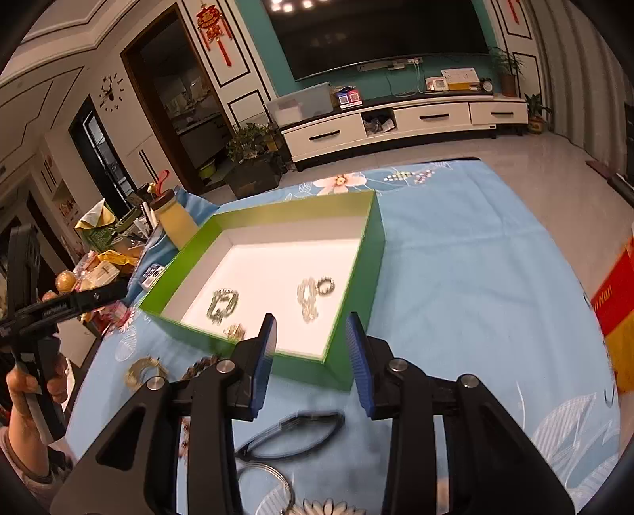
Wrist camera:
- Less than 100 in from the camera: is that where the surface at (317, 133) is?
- Yes.
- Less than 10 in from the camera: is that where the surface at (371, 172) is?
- No.
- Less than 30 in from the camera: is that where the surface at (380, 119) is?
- No.
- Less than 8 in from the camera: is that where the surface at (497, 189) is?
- No.
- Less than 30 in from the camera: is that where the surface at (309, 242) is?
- Yes.
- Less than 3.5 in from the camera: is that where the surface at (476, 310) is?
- No.
